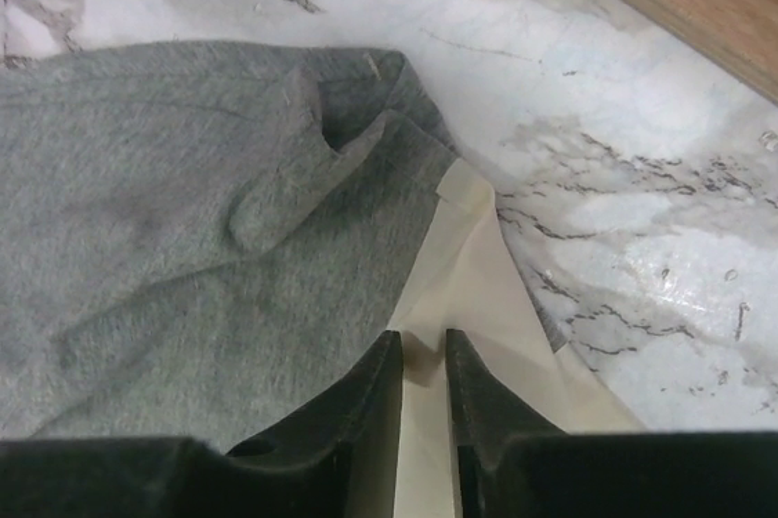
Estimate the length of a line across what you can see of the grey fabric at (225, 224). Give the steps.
Real size ≈ 13.3 cm
Edges: (225, 43), (225, 445)
Apparent size = 445 − 43 = 402 px
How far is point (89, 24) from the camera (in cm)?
17.7
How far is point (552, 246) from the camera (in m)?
0.164
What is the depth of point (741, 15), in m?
0.140
